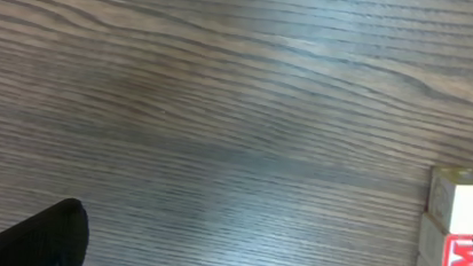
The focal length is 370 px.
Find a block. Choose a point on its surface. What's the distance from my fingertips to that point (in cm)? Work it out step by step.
Where the fingertips would meet: pixel (272, 222), depth ≈ 9.5 cm
Block: pixel (462, 188), depth ≈ 21.1 cm
Ahead = object depth − fingertip depth = 21.1 − 9.5 = 11.6 cm
Right of the fingertips ≈ 10.7 cm
Down from the fingertips ≈ 2.2 cm
Straight-line distance = √(ahead² + right² + down²) = √(11.6² + 10.7² + 2.2²) = 15.9 cm
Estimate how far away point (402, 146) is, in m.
0.236
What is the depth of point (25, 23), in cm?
20.9
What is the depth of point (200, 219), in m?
0.235
